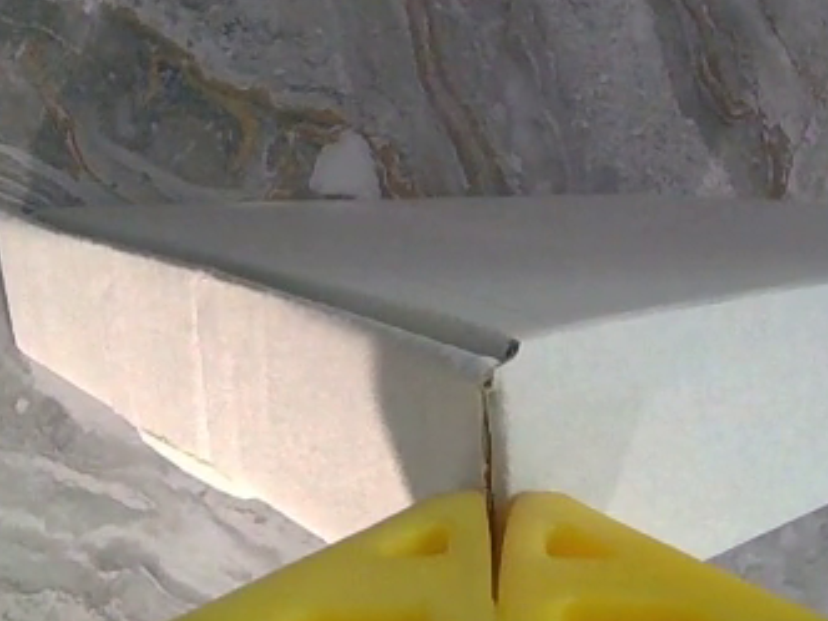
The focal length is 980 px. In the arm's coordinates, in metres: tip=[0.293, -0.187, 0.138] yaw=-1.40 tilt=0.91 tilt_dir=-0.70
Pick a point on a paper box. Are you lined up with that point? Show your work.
Paper box: at (697, 365)
Where the gripper would land if it went straight down: (297, 498)
Error right in the image ≈ 0.032 m
Error up in the image ≈ 0.017 m
Image right, in the arm's axes = (cos(yaw), sin(yaw)) = (cos(-1.40), sin(-1.40)) = (0.170, -0.985)
Image up, in the arm's axes = (-sin(yaw), cos(yaw)) = (0.985, 0.170)
Move = error right * image right + error up * image up = 0.032 * (0.170, -0.985) + 0.017 * (0.985, 0.170) = (0.022, -0.029) m
Target = tip + move = (0.293, -0.187) + (0.022, -0.029) = (0.315, -0.216) m
Length of the move = sqrt(0.022^2 + (-0.029)^2) = 0.036 m
Lined up (within 0.02 m)? 0.036 >= 0.02, so no
